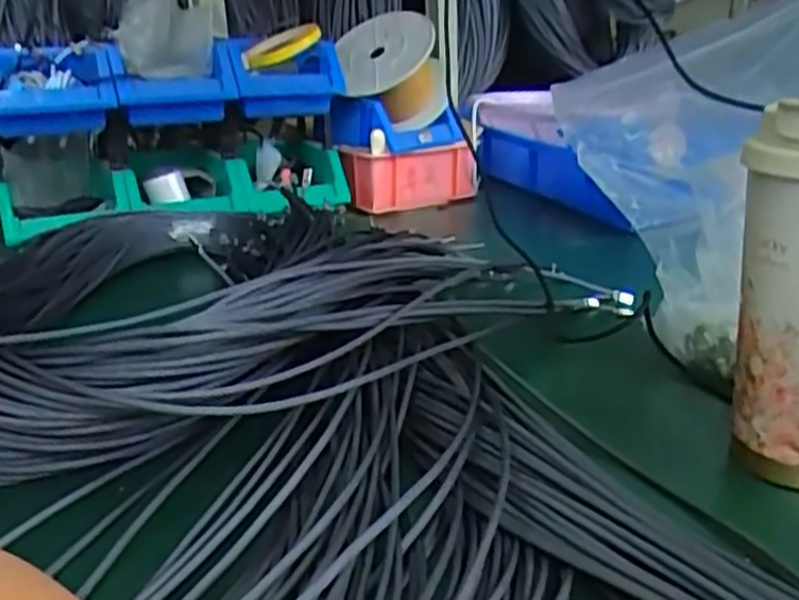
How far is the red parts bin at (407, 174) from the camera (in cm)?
102.0
